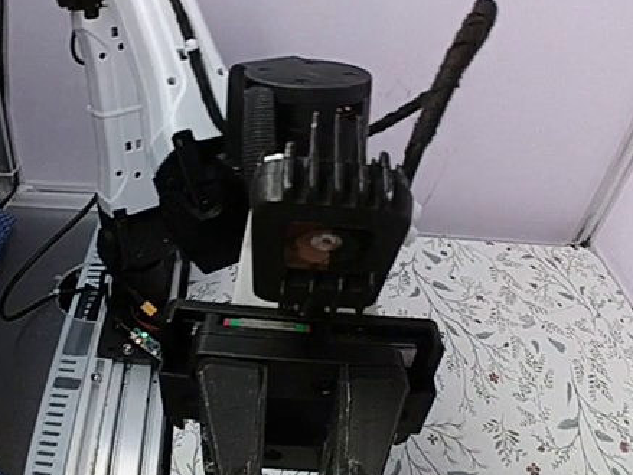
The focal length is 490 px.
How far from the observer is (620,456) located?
0.48m

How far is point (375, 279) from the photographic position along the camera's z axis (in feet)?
0.41

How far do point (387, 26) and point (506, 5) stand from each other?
0.17 meters

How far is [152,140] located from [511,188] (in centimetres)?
67.1

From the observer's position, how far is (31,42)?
54.3 centimetres

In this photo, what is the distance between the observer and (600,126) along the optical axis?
2.390ft

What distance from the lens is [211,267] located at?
269mm

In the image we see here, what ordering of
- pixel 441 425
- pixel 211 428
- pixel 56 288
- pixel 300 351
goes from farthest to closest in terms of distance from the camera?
pixel 56 288 → pixel 441 425 → pixel 300 351 → pixel 211 428

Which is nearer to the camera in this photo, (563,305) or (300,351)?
(300,351)

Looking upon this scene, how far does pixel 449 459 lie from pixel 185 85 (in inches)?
16.90

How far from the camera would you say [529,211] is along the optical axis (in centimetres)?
83.4

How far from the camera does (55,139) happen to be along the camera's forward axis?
639mm

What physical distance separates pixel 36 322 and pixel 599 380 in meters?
0.72

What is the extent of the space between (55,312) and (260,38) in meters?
0.42

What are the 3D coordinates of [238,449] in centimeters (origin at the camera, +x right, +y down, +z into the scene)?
(-2.1, 5.9, 12.8)

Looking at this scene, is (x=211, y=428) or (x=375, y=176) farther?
(x=211, y=428)

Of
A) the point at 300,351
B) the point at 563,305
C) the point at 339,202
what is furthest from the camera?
the point at 563,305

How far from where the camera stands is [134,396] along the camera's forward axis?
1.495 feet

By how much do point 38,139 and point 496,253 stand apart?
0.73 metres

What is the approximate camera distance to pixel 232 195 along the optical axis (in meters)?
0.26

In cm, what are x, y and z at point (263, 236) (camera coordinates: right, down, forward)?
(-1.2, 0.0, 11.2)

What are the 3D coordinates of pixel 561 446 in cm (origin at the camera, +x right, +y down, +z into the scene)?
(28.7, 24.2, 49.0)

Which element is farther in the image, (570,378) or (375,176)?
(570,378)
